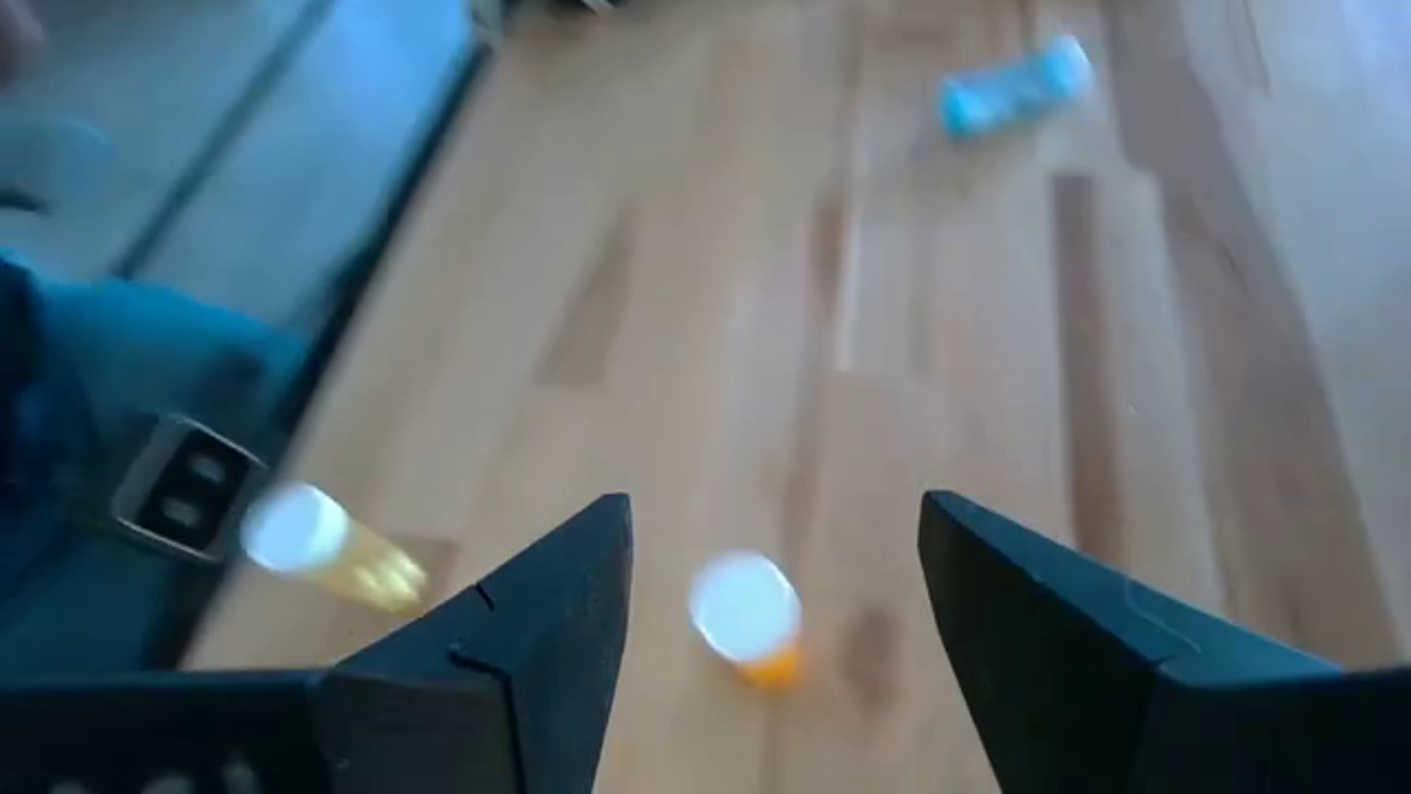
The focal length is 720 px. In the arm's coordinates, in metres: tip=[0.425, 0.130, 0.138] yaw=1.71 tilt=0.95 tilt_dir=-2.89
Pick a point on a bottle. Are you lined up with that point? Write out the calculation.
Bottle: pixel (746, 612)
Spot straight below the gripper: (828, 698)
Error right in the picture ≈ -0.018 m
Error up in the picture ≈ 0.011 m
Picture right, in the arm's axes = (cos(yaw), sin(yaw)) = (cos(1.71), sin(1.71)) = (-0.139, 0.990)
Picture up, in the arm's axes = (-sin(yaw), cos(yaw)) = (-0.990, -0.139)
Move = error right * picture right + error up * picture up = -0.018 * (-0.139, 0.990) + 0.011 * (-0.990, -0.139) = (-0.008, -0.019) m
Goal = tip + move = (0.425, 0.130) + (-0.008, -0.019) = (0.417, 0.111) m
Length of the move = sqrt((-0.008)^2 + (-0.019)^2) = 0.021 m
Lined up (within 0.02 m)? 0.021 >= 0.02, so no
